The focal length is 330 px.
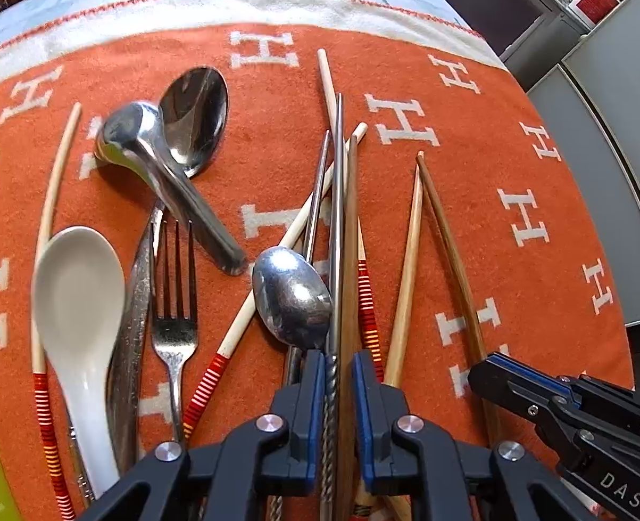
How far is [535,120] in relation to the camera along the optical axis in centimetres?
27.1

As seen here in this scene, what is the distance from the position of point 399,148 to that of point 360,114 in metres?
0.033

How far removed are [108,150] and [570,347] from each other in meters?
0.311

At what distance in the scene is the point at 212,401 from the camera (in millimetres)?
120

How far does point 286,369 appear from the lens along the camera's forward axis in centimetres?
12.8

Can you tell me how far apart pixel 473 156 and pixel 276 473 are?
228 mm

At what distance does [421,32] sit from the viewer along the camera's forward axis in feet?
0.866

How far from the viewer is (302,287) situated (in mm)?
129

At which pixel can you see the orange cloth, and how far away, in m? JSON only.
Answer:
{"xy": [521, 173], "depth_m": 0.225}

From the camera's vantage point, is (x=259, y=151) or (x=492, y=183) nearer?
(x=259, y=151)

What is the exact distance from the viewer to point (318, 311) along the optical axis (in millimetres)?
128

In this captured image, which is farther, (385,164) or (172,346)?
(385,164)

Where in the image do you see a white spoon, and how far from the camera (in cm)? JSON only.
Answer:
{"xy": [74, 312], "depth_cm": 10.3}

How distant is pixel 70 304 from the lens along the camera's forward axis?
102 mm

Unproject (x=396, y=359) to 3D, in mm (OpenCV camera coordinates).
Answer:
(34, 44, 140)

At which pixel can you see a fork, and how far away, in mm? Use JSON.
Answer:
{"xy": [175, 312], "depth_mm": 126}

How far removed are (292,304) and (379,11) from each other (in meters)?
0.308

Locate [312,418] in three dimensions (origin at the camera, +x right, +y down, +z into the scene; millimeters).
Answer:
(-2, 42, 81)

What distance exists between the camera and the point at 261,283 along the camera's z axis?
5.20 inches

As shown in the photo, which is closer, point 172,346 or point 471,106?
point 172,346
